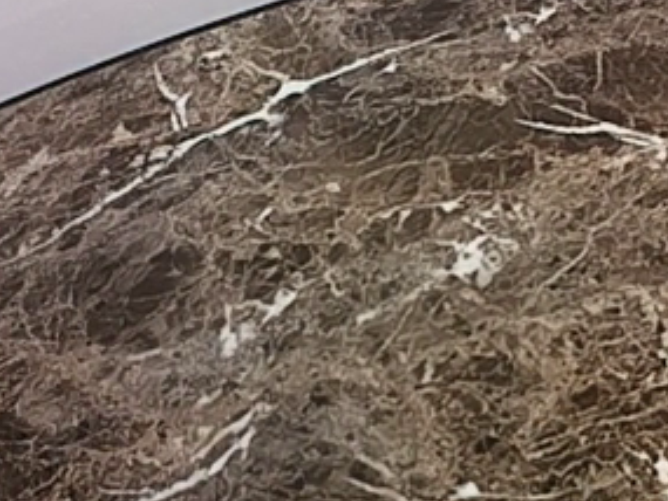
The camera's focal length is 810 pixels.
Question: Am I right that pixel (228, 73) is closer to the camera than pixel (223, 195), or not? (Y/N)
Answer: N

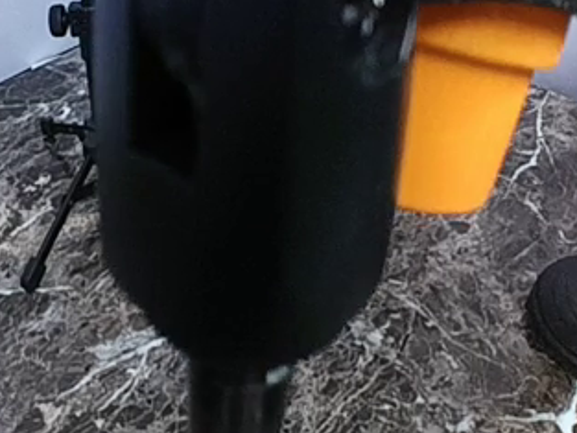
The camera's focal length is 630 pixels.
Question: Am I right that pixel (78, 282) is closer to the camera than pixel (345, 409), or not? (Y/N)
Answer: N

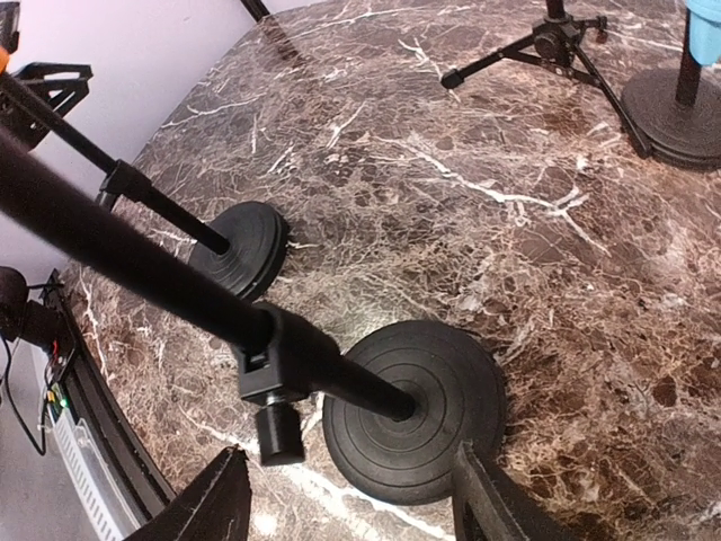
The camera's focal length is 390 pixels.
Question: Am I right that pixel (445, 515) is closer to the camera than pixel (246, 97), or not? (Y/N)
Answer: Y

